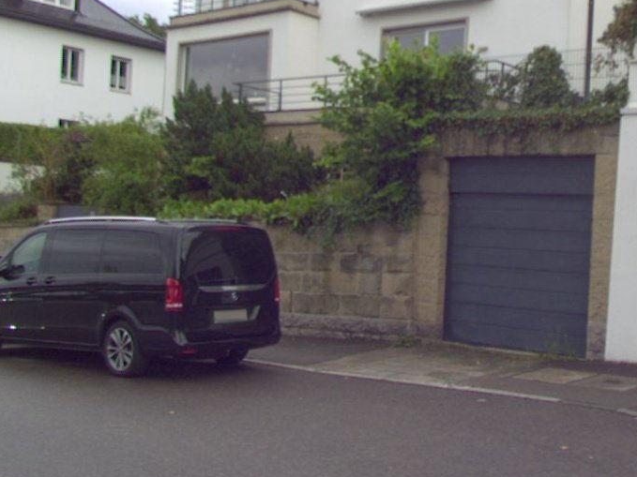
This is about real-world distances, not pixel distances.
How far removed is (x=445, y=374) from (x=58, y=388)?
4.49 metres

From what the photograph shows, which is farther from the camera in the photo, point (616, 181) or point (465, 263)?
point (465, 263)

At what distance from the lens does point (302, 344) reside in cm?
1489

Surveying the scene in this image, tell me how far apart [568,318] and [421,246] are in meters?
2.58

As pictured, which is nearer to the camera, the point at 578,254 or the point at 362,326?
the point at 578,254

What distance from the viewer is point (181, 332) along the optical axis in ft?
36.6

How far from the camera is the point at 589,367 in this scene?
11387mm

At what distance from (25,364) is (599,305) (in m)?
7.73

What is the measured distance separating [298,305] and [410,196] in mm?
2864

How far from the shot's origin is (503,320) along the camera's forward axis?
13.2 meters

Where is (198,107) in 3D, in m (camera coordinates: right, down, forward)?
(-2.58, -2.81, 20.88)

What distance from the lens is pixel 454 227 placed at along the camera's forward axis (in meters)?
13.8

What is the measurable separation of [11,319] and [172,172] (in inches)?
291

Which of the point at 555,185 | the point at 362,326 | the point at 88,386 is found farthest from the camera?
the point at 362,326

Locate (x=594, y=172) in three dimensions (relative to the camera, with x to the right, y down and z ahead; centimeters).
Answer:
(369, -85, 1218)

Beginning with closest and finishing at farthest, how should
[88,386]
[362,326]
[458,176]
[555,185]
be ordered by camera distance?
[88,386] → [555,185] → [458,176] → [362,326]

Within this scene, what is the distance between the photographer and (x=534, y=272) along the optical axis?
1286cm

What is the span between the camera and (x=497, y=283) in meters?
13.3

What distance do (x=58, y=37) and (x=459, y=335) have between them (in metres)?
33.5

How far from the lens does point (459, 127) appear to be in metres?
13.6

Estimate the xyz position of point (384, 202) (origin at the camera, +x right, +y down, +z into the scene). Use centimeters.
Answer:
(105, -54, 1458)

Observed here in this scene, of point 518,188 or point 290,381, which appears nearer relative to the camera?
point 290,381

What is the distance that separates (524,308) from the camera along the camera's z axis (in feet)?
42.5
